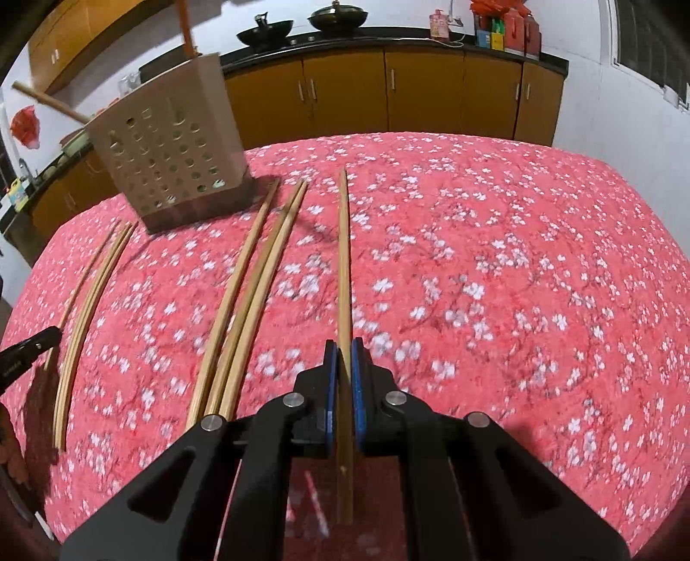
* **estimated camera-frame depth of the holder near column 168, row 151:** 6.4 inches
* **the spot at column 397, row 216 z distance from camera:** 7.6 inches
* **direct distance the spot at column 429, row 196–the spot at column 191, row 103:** 8.0 inches
